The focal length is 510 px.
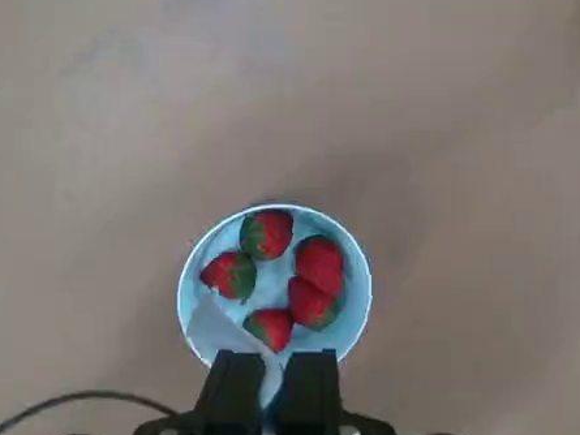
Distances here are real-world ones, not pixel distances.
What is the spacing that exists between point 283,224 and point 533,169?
0.194 metres

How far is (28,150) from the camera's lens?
1.045 feet

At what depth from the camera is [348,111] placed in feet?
1.117

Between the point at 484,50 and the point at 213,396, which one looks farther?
the point at 484,50

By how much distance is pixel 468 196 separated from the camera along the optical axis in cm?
36.4

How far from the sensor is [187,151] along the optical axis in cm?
33.1

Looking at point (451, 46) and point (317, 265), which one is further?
point (451, 46)

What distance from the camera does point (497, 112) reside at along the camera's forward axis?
1.164 feet

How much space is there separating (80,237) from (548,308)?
35.1cm

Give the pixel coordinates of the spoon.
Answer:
(230, 341)

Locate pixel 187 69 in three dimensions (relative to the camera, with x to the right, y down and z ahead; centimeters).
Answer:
(-6.5, -9.4, 32.2)

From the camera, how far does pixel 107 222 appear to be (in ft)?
1.092

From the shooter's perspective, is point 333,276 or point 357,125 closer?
point 333,276

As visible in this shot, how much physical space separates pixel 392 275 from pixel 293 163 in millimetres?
110

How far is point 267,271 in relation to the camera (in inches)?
13.54

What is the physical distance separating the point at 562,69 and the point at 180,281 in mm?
304

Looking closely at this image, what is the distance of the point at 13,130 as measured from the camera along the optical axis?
0.315 metres

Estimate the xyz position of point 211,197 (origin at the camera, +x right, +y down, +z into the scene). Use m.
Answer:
(-0.052, -0.013, 0.339)

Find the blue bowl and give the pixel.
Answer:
(197, 292)
